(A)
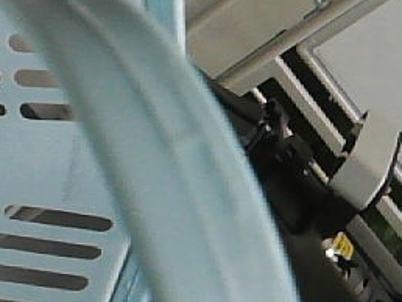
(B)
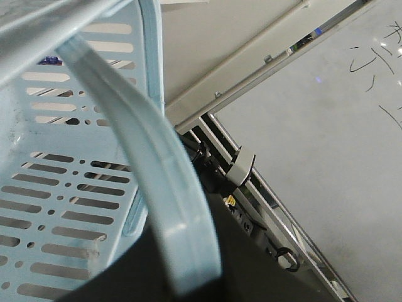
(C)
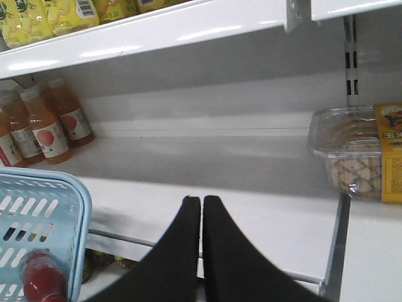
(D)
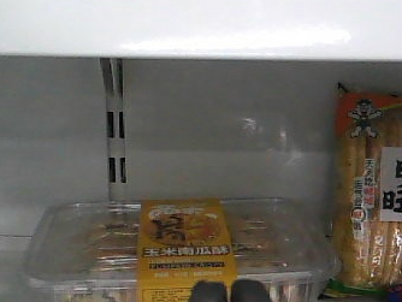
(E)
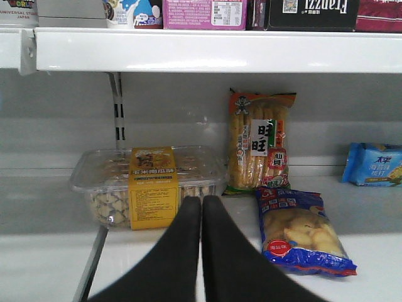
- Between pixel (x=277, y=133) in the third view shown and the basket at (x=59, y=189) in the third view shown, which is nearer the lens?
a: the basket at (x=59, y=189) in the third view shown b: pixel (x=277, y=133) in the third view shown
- a: the basket at (x=59, y=189) in the third view shown
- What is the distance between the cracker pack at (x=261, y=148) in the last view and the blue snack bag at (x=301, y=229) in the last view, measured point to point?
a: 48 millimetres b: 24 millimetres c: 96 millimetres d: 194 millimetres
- d: 194 millimetres
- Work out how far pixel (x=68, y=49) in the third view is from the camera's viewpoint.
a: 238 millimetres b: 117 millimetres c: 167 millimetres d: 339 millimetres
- d: 339 millimetres
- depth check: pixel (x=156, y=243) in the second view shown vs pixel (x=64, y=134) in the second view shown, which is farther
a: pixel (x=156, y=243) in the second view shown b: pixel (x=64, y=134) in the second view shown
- b: pixel (x=64, y=134) in the second view shown
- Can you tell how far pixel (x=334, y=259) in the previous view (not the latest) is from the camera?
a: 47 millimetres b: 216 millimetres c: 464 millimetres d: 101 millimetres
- c: 464 millimetres
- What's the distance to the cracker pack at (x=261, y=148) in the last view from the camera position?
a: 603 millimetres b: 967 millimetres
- a: 603 millimetres
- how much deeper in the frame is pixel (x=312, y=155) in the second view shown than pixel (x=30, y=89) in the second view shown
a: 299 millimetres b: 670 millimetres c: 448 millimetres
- b: 670 millimetres
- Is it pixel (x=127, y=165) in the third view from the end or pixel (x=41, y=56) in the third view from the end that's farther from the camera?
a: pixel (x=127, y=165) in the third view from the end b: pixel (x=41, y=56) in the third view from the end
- a: pixel (x=127, y=165) in the third view from the end
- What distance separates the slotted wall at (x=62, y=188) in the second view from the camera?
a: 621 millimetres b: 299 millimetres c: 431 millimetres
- b: 299 millimetres
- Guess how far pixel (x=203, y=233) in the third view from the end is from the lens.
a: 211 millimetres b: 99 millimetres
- b: 99 millimetres
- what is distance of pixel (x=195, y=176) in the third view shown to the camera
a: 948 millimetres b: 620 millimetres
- b: 620 millimetres
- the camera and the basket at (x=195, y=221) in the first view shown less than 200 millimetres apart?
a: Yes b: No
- a: Yes
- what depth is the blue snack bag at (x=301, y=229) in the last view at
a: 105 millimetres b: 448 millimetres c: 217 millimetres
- b: 448 millimetres
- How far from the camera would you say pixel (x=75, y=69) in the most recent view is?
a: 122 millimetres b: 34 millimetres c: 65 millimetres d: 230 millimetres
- d: 230 millimetres
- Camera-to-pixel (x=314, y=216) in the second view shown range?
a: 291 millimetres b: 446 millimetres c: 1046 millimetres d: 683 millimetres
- c: 1046 millimetres
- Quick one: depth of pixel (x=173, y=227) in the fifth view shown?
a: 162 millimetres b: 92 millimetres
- b: 92 millimetres
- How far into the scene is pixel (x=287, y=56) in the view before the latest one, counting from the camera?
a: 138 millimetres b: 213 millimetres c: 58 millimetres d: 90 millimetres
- b: 213 millimetres
